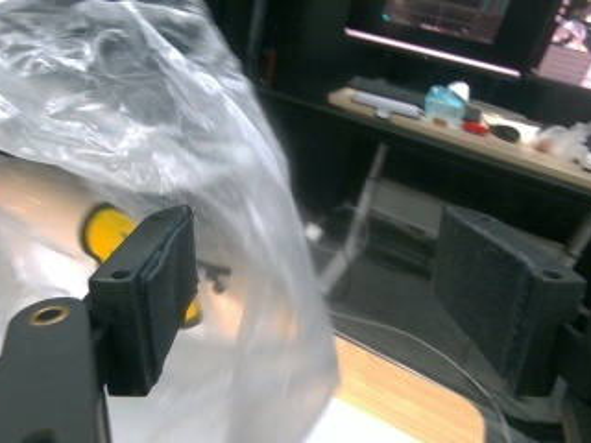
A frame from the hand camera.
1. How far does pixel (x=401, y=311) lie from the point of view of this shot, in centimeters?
160.2 centimeters
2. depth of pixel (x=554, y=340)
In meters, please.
0.074 meters
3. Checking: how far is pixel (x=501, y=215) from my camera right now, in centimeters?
155.0 centimeters
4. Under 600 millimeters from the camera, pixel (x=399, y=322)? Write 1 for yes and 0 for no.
0
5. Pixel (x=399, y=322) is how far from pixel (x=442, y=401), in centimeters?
114.6 centimeters
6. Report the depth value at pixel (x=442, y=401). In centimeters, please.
44.1 centimeters
